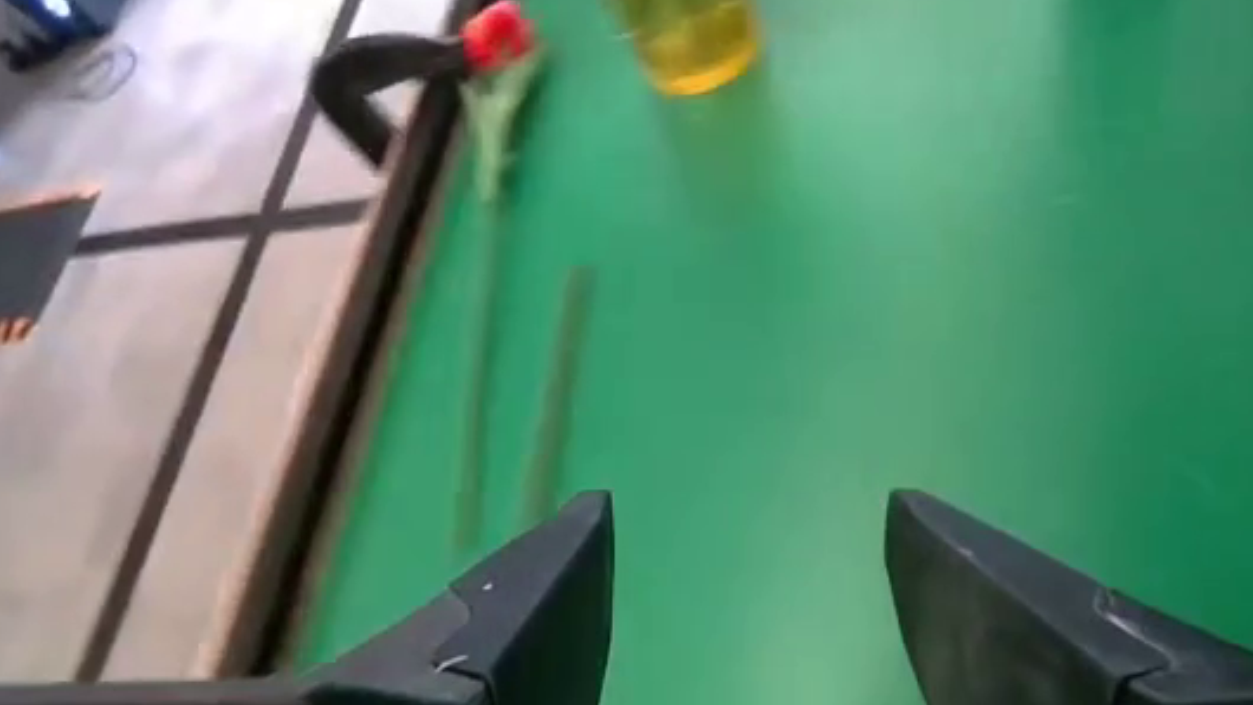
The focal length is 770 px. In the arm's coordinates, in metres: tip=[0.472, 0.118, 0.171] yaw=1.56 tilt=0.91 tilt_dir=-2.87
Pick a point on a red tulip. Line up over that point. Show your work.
Red tulip: pixel (495, 31)
Where the gripper would land: (883, 693)
Gap right in the image ~ -0.161 m
Gap up in the image ~ 0.343 m
Image right, in the arm's axes = (cos(yaw), sin(yaw)) = (cos(1.56), sin(1.56)) = (0.011, 1.000)
Image up, in the arm's axes = (-sin(yaw), cos(yaw)) = (-1.000, 0.011)
Move = gap right * image right + gap up * image up = -0.161 * (0.011, 1.000) + 0.343 * (-1.000, 0.011) = (-0.345, -0.157) m
Goal = tip + move = (0.472, 0.118) + (-0.345, -0.157) = (0.127, -0.039) m
Length of the move = sqrt((-0.345)**2 + (-0.157)**2) = 0.379 m
Lined up before moving (within 0.02 m)? 0.379 >= 0.02, so no
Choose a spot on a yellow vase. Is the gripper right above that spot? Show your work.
Yellow vase: pixel (677, 20)
Where the gripper would land: (883, 693)
Gap right in the image ~ -0.052 m
Gap up in the image ~ 0.294 m
Image right, in the arm's axes = (cos(yaw), sin(yaw)) = (cos(1.56), sin(1.56)) = (0.011, 1.000)
Image up, in the arm's axes = (-sin(yaw), cos(yaw)) = (-1.000, 0.011)
Move = gap right * image right + gap up * image up = -0.052 * (0.011, 1.000) + 0.294 * (-1.000, 0.011) = (-0.295, -0.049) m
Goal = tip + move = (0.472, 0.118) + (-0.295, -0.049) = (0.177, 0.069) m
Length of the move = sqrt((-0.295)**2 + (-0.049)**2) = 0.299 m
Lined up (within 0.02 m)? 0.299 >= 0.02, so no
